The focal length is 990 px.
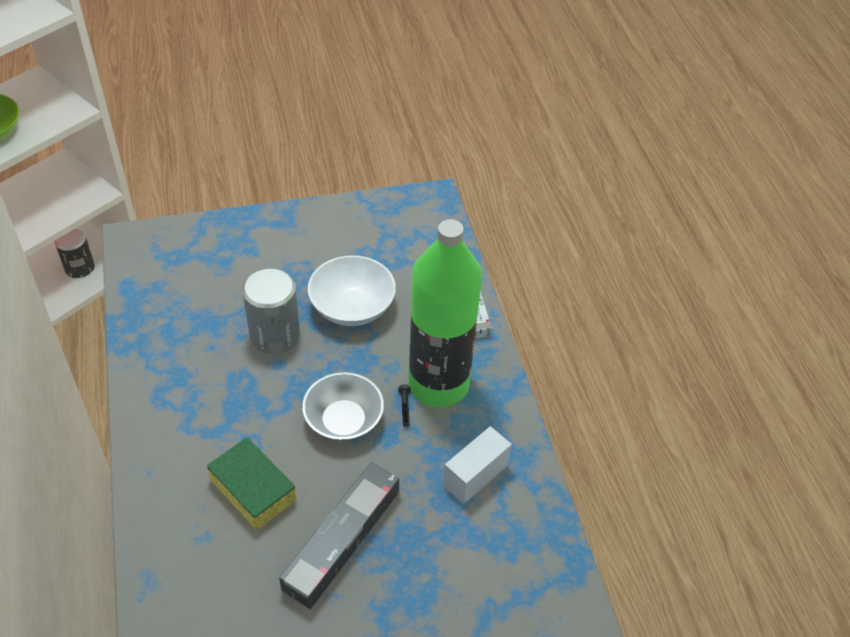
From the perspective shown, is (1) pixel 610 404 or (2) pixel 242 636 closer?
(2) pixel 242 636

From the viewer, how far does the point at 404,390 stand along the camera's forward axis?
1.397 m

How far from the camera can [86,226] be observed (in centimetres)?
260.2

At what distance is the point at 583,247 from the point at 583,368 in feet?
1.340

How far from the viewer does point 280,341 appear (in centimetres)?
142.5

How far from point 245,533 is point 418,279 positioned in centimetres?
39.2

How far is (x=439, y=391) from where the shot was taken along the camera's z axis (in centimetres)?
136.8

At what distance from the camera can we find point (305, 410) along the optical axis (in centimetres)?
134.4

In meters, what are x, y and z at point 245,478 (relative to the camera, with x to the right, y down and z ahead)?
(-0.230, 0.205, 1.270)

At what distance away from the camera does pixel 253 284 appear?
1386mm

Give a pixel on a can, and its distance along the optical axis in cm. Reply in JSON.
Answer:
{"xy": [271, 310], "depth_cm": 137.0}

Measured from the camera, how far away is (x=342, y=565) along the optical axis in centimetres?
123.0

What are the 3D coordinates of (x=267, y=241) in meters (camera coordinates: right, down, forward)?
(-0.253, -0.125, 1.594)

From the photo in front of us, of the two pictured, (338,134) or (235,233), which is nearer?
(235,233)

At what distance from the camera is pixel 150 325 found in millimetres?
1474

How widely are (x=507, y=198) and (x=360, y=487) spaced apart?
161.4 centimetres

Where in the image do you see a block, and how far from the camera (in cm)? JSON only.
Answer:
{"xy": [476, 464], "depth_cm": 127.6}

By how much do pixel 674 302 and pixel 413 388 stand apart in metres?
1.310

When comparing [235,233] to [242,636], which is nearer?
[242,636]
